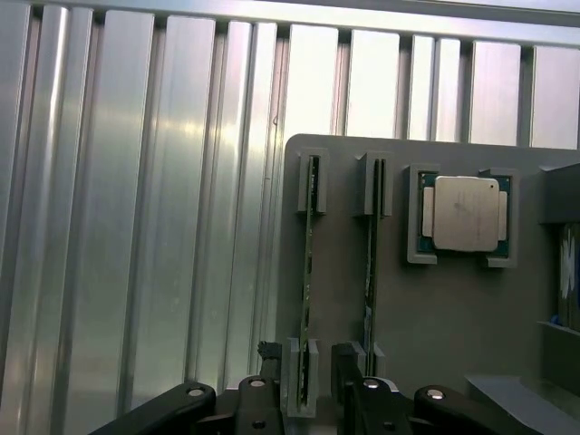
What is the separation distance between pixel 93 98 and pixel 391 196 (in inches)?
7.57

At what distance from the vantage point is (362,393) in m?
0.095

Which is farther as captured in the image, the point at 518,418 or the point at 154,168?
the point at 154,168

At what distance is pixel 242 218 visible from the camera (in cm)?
22.2

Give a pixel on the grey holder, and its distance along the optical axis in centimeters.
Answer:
[436, 308], 21.4 centimeters

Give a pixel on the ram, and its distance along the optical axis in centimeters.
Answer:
[309,263], 20.3 centimeters

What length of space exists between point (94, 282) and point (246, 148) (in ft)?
0.409

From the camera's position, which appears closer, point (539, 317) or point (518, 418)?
point (518, 418)

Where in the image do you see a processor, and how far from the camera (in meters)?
[464,213], 0.203 meters

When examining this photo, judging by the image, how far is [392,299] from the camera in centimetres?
21.4

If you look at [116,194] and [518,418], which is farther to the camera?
[116,194]

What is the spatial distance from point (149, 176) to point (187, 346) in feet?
0.353

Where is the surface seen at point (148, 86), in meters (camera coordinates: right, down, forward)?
(-0.089, -0.086, 0.225)

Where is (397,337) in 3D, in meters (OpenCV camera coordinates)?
(0.065, 0.069, 0.213)

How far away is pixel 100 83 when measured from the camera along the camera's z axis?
22.4 cm

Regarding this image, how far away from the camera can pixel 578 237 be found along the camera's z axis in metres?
0.198

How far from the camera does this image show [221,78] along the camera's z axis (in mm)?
227

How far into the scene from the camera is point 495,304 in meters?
0.215

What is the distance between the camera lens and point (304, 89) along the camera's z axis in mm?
226

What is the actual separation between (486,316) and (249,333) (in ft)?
0.472
